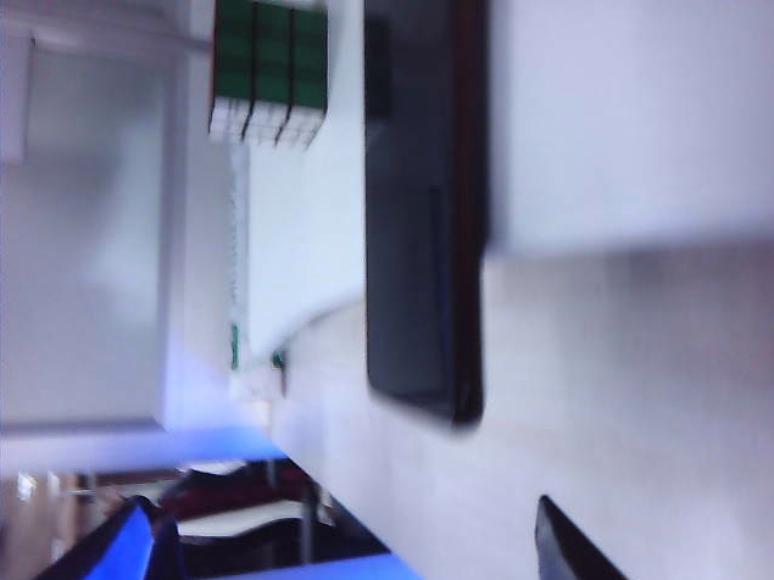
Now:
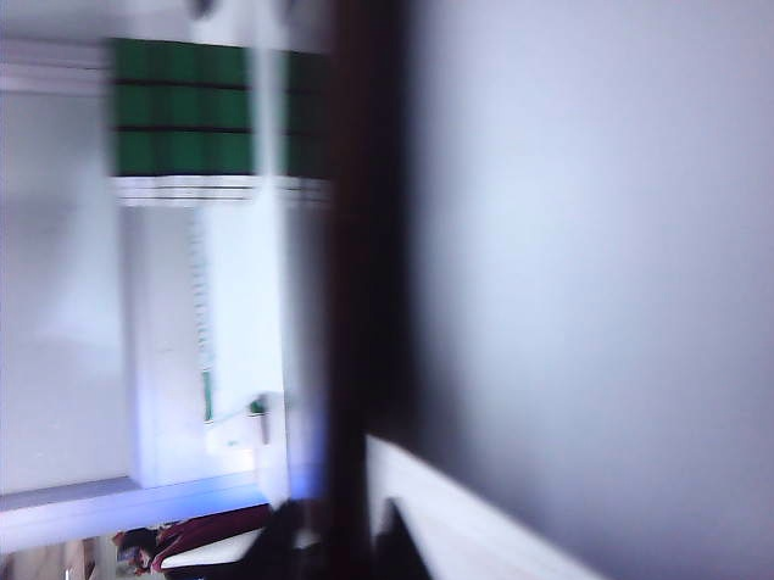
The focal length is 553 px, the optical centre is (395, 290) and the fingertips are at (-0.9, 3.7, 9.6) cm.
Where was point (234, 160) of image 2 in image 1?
[309, 98]
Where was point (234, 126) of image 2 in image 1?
[311, 69]
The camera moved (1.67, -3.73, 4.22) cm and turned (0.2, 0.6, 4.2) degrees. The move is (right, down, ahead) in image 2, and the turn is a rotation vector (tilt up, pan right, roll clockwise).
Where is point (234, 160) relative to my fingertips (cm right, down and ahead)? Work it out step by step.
In image 1: (309, 98)
Lens distortion: small
Without the rotation = (309, 98) rotated by (-0.2, -0.6, -4.2) degrees = (289, 107)
Disparity in x = 289 - 234 = 55 px
Pixels from centre = 289 - 395 = -106 px
Depth = (focal length * move right - pixels from centre * move ahead) / disparity = (553 * 1.67 - (-106) * 4.22) / 55 = (923.51 - (-447.32)) / 55 = 1370.83 / 55 = 24.9 cm
Right of the camera = (x - centre x) * depth / focal length = (234 - 395) * 24.9 / 553 = -7.2 cm
Down from the camera = (y - centre y) * depth / focal length = (160 - 290) * 24.9 / 553 = -5.9 cm
From the fingertips = (right, down, depth) - fingertips = (-7.2, -5.9, 24.9) - (-0.9, 3.7, 9.6) = (-6.3, -9.6, 15.3) cm
Between the fingers? no
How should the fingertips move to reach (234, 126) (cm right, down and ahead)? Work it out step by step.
In image 1: (311, 69)
Lens distortion: small
Without the rotation = (311, 69) rotated by (-0.2, -0.6, -4.2) degrees = (289, 78)
Disparity in x = 289 - 234 = 55 px
Pixels from centre = 289 - 395 = -106 px
Depth = (focal length * move right - pixels from centre * move ahead) / disparity = (553 * 1.67 - (-106) * 4.22) / 55 = (923.51 - (-447.32)) / 55 = 1370.83 / 55 = 24.9 cm
Right of the camera = (x - centre x) * depth / focal length = (234 - 395) * 24.9 / 553 = -7.2 cm
Down from the camera = (y - centre y) * depth / focal length = (126 - 290) * 24.9 / 553 = -7.4 cm
From the fingertips = (right, down, depth) - fingertips = (-7.2, -7.4, 24.9) - (-0.9, 3.7, 9.6) = (-6.3, -11.1, 15.3) cm
Between the fingers? no
